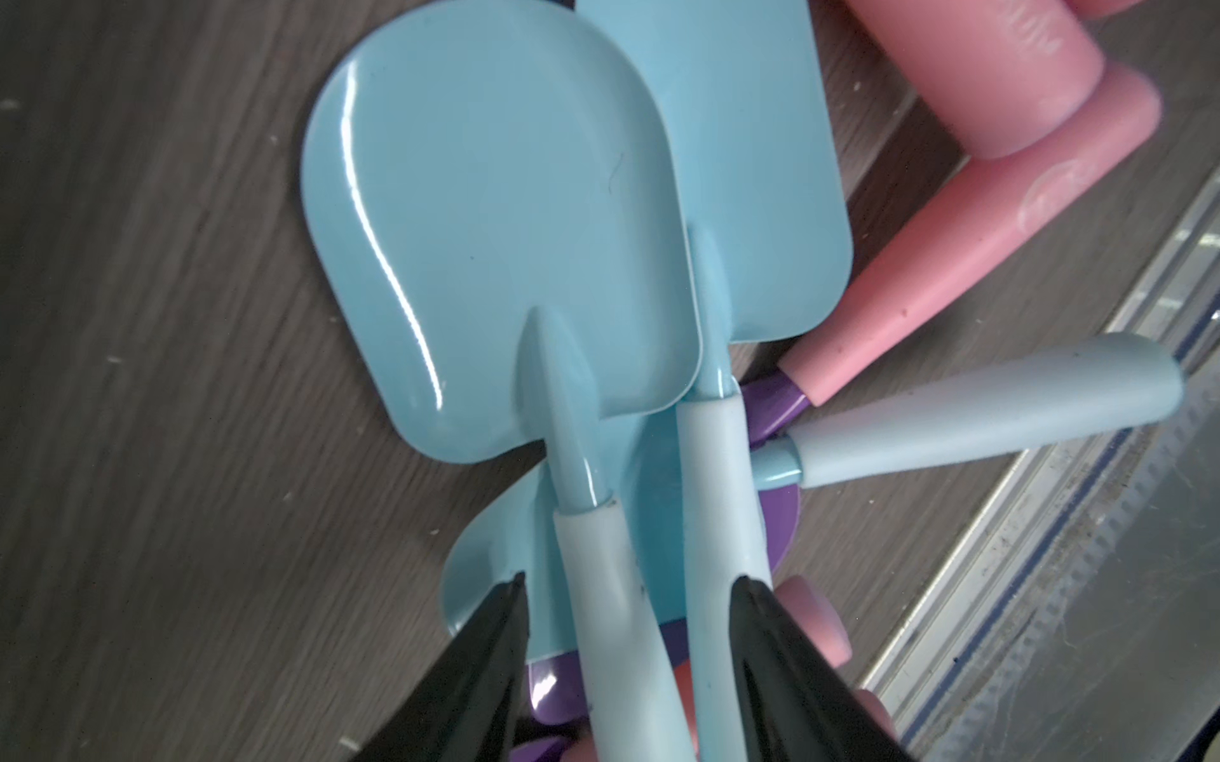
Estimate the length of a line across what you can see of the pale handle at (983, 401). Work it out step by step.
Physical span ~ 2.3 cm
Opposite edges: (977, 371), (995, 455)
Span in pixels = sqrt((995 - 977)**2 + (455 - 371)**2) = 86 px
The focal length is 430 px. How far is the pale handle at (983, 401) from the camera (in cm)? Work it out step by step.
Distance = focal length * physical span / span in pixels = 430 * 2.3 / 86 = 11.5 cm
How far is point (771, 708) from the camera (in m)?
0.063
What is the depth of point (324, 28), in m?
0.078
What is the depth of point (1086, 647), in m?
0.276
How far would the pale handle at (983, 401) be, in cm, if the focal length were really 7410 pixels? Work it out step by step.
Distance = focal length * physical span / span in pixels = 7410 * 2.3 / 86 = 198.2 cm
